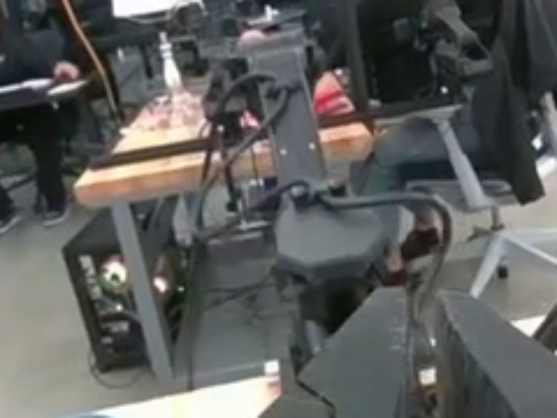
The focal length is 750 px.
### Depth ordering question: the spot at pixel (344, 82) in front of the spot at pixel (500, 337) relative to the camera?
no

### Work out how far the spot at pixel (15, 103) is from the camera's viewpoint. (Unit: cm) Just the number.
398

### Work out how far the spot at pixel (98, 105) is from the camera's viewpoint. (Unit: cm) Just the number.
445

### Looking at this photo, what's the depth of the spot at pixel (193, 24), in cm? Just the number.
238

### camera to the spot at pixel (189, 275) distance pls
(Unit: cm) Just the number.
280

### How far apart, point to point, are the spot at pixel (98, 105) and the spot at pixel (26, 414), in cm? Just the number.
226

